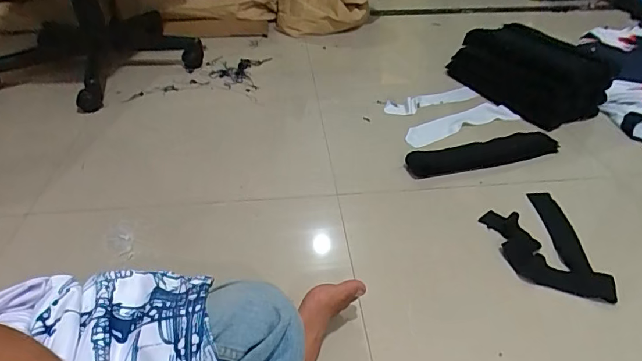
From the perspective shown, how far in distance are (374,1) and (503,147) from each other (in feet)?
3.513

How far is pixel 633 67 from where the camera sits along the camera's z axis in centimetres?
111.7

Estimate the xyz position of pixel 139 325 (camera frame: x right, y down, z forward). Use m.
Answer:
(-0.189, 0.150, 0.446)

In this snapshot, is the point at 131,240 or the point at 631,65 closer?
the point at 131,240

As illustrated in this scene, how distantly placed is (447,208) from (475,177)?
0.131m

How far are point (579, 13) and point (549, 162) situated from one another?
3.917ft

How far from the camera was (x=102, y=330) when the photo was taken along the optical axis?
425 mm

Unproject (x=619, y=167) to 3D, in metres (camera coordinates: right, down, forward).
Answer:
(0.650, -0.027, 0.936)

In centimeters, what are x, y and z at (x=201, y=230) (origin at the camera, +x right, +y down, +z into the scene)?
(-22.0, 9.1, 79.0)

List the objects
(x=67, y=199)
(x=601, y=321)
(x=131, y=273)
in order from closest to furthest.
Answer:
(x=131, y=273)
(x=601, y=321)
(x=67, y=199)

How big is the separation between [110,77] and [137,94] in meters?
0.143

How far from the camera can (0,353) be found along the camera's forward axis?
277mm

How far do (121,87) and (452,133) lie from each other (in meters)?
0.980

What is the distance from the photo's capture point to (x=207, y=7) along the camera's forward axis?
1.876 metres

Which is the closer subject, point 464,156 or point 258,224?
point 258,224

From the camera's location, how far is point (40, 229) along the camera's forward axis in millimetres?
864

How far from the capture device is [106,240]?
2.578ft

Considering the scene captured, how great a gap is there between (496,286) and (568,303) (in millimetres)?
104

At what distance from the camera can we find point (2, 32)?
5.626ft

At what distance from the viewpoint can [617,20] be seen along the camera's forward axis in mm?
1750

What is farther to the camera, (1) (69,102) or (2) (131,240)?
(1) (69,102)

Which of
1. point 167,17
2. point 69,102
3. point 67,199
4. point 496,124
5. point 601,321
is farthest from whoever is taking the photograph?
point 167,17

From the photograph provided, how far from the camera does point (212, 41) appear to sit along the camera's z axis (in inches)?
67.76
